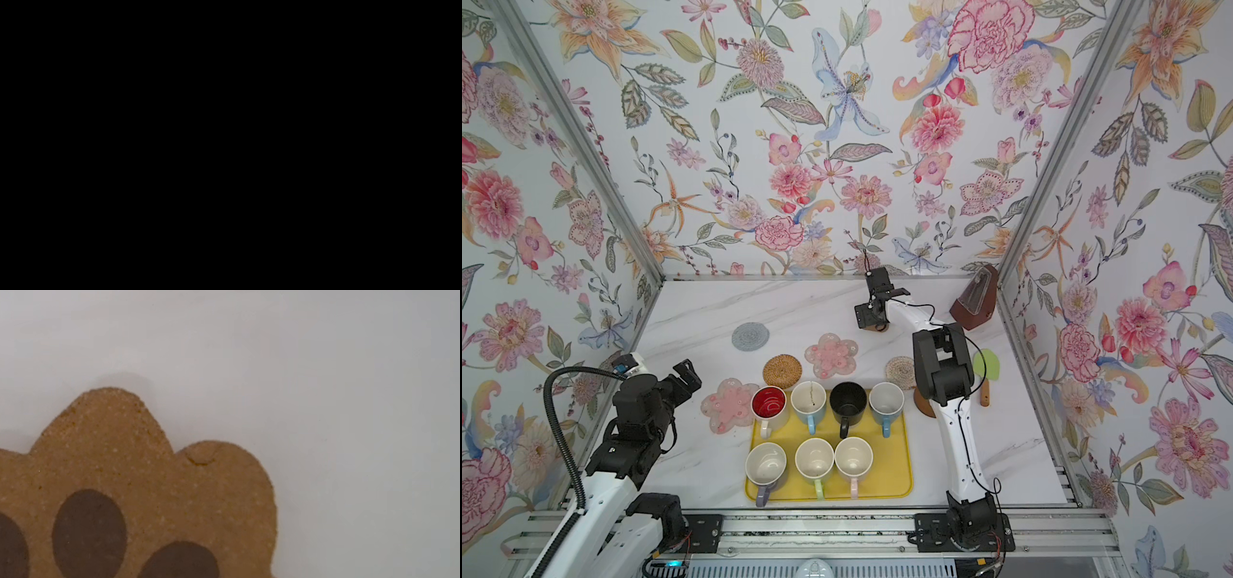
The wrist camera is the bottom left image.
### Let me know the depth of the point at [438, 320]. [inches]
6.4 inches

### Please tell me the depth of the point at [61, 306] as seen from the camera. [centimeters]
11.2 centimeters

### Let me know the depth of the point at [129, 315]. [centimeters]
12.0 centimeters

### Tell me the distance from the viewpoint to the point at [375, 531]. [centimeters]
13.9 centimeters

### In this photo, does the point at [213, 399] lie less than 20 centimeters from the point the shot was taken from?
Yes

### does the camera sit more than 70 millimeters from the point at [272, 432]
Yes

